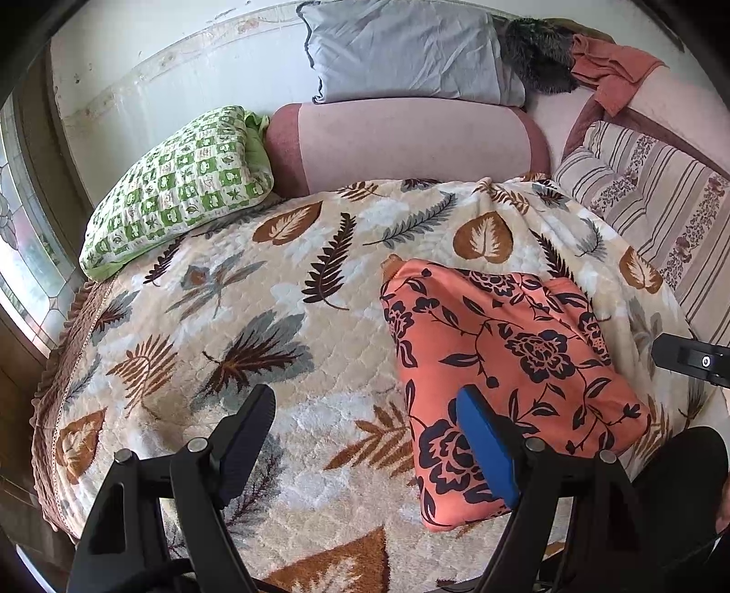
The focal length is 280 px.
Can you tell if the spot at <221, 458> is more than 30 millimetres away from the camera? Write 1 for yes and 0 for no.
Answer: 1
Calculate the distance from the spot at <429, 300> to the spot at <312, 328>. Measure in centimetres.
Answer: 14.4 centimetres
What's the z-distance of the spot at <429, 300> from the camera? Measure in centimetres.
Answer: 27.0 centimetres
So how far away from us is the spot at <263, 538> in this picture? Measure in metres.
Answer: 0.173 metres
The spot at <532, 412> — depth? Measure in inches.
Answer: 7.4 inches
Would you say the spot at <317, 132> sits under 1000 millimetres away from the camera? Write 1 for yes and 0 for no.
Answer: 1
